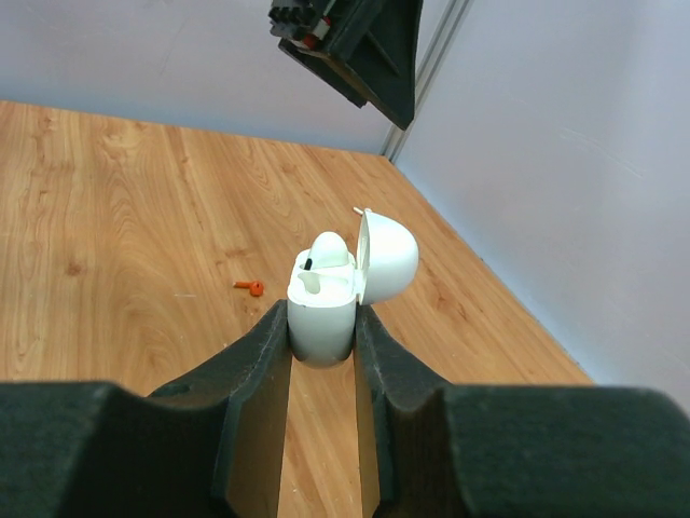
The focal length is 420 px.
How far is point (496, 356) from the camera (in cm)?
53.1
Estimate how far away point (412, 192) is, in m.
0.836
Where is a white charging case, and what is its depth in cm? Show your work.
Location: (325, 294)
Edges: (291, 343), (394, 221)
Size in pixels = √((394 − 291)² + (343 − 221)²) = 160 px
Physical size ≈ 4.8 cm
Distance from the camera = focal length × physical size ÷ size in pixels = 420 × 4.8 ÷ 160 = 12.6 cm
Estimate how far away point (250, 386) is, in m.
0.077
